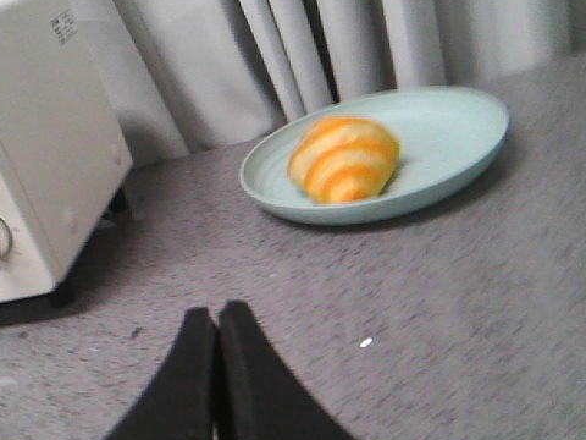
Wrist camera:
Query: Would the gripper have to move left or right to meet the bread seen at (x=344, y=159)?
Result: right
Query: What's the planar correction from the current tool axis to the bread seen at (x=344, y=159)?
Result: Aligning the claw with the bread seen at (x=344, y=159) in the end effector's frame takes 9.3 centimetres right and 6.0 centimetres down.
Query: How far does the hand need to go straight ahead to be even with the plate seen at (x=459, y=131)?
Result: It's 36.0 centimetres.
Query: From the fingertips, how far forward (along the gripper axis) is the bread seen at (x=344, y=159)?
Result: About 30.5 centimetres along the axis.
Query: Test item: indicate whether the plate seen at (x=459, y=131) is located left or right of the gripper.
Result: Right.
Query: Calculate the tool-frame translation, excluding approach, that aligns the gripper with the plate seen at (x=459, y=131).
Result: It's 19.5 centimetres right and 5.5 centimetres down in the gripper's frame.
